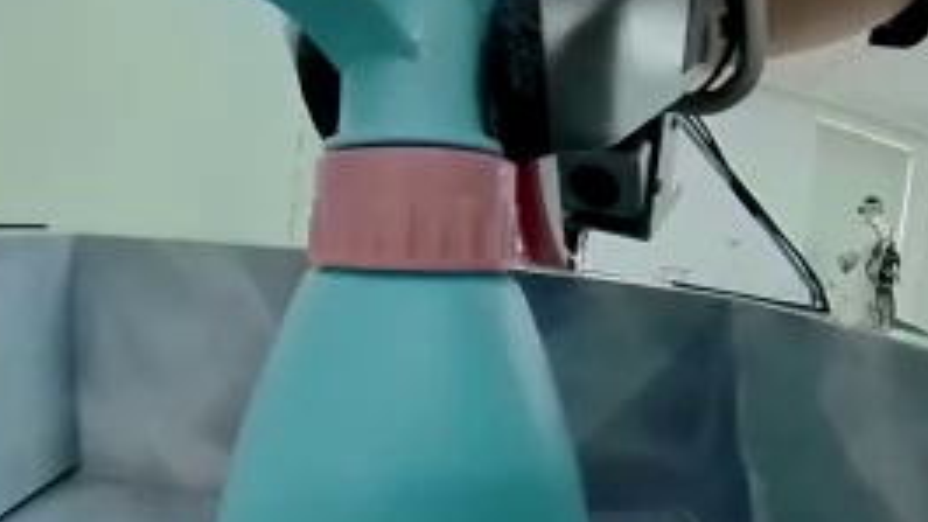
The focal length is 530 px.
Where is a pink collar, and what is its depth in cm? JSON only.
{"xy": [414, 204], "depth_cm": 8.3}
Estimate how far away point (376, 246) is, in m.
0.085
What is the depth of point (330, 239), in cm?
8.9
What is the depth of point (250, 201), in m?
1.428
